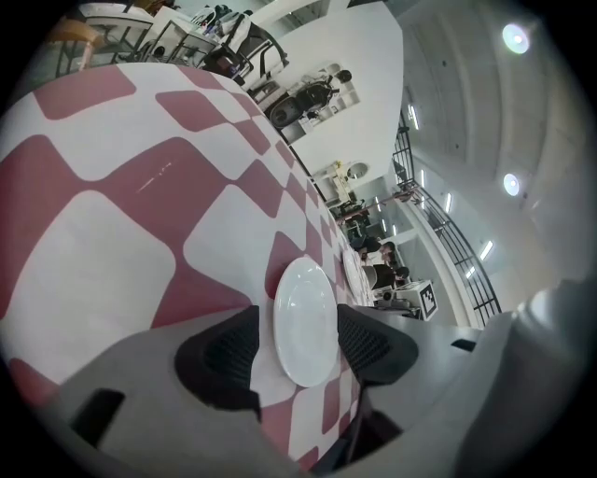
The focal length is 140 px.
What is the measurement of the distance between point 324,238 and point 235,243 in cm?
24.4

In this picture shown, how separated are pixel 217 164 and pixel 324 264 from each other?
233 mm

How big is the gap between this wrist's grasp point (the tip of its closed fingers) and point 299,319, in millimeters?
48

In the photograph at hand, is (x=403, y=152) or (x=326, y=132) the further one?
(x=403, y=152)

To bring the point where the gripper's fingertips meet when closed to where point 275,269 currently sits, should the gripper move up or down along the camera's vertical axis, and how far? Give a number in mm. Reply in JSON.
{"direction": "up", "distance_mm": 21}

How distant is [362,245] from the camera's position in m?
2.467

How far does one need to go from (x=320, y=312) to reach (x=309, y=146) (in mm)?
3599

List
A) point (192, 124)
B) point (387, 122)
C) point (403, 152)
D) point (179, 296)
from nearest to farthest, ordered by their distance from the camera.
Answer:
point (179, 296)
point (192, 124)
point (387, 122)
point (403, 152)

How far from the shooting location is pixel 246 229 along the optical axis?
12.8 centimetres

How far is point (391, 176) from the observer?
4.859 m

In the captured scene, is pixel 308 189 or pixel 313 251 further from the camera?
pixel 308 189

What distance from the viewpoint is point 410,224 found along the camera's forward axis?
400.3 cm

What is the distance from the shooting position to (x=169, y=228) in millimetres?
68

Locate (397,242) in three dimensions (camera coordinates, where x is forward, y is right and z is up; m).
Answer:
(3.945, 3.166, -0.119)

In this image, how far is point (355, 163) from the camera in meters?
3.274

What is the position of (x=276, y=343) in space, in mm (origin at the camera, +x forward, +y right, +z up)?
(97, -17, -83)

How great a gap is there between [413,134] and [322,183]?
6765mm

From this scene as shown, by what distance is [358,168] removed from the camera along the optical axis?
3380mm

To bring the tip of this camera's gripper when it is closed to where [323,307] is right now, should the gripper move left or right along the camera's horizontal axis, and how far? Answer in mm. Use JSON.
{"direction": "right", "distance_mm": 29}

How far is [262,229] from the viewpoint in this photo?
14.7 centimetres

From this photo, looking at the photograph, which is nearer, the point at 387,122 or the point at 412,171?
the point at 387,122

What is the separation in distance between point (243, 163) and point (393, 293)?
13.52 inches

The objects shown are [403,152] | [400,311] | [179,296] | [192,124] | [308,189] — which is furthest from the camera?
[403,152]

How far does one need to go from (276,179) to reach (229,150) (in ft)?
0.296

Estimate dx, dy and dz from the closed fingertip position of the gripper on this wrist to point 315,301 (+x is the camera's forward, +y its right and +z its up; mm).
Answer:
(74, 16, -33)

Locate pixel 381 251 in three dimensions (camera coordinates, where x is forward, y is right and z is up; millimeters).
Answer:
(2442, 1587, -248)

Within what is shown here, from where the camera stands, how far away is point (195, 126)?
0.099 m
